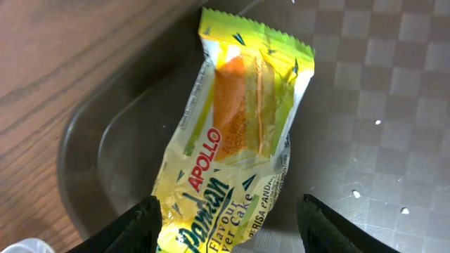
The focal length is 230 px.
Q1. State the distance between the gripper fingertips and the yellow-green snack wrapper located at (219, 183). (in m)
A1. 0.018 metres.

